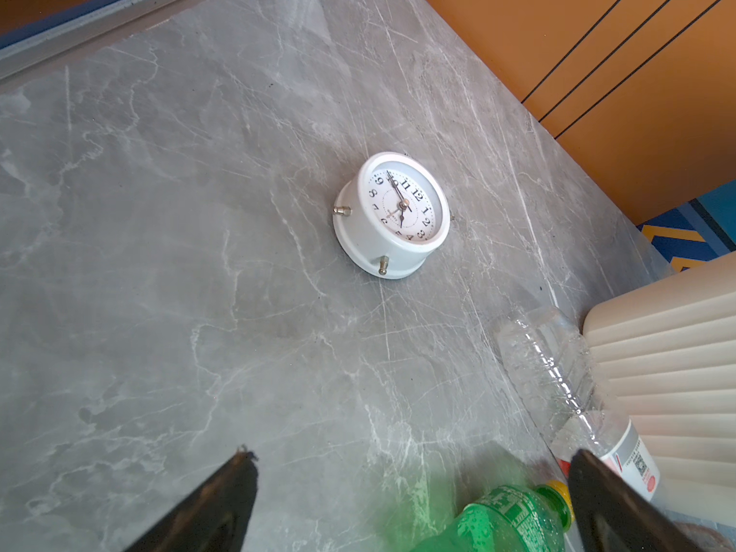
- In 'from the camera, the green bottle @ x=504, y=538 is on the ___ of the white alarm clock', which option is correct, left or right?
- Right
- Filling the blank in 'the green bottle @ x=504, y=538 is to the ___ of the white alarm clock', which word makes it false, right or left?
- Left
